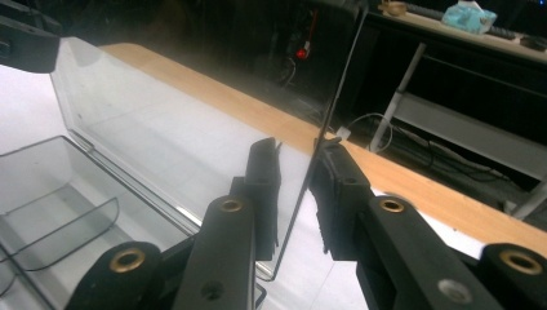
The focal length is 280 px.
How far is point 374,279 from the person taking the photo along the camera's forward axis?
65mm

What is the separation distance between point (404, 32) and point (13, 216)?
100.0 centimetres

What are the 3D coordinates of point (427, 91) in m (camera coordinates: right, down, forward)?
(0.755, -0.312, 1.362)

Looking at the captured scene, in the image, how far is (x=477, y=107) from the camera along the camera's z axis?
4.232 feet

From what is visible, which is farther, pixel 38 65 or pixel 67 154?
pixel 67 154

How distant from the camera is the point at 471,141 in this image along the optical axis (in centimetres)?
137.3

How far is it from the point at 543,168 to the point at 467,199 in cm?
135.9

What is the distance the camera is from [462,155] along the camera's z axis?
1671 millimetres

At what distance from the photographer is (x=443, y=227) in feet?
0.838

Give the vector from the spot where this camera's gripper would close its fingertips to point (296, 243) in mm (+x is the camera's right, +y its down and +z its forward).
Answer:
(9, 61, 102)

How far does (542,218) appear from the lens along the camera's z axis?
139.3 centimetres

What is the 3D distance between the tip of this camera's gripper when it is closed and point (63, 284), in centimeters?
15.6

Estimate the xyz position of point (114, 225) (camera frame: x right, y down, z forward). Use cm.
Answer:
(-11.2, 5.0, 19.8)

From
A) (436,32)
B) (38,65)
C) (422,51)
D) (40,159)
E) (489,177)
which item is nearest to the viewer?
(38,65)

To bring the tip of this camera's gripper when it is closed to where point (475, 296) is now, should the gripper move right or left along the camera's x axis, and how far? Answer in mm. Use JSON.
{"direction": "right", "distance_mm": 24}

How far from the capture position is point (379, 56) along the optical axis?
138.6 cm

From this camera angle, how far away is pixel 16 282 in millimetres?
159

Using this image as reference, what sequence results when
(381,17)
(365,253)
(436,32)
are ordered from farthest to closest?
(381,17)
(436,32)
(365,253)

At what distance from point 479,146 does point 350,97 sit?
2.217ft

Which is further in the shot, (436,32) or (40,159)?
(436,32)

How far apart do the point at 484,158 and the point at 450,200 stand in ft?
5.333

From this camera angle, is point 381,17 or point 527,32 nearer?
point 381,17

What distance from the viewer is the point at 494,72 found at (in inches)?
46.98

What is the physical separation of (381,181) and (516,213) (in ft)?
4.737

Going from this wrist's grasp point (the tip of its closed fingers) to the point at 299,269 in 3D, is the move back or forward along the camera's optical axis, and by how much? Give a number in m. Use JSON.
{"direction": "forward", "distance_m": 0.085}

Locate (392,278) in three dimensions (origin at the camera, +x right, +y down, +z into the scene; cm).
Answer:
(2.4, 2.4, 5.5)
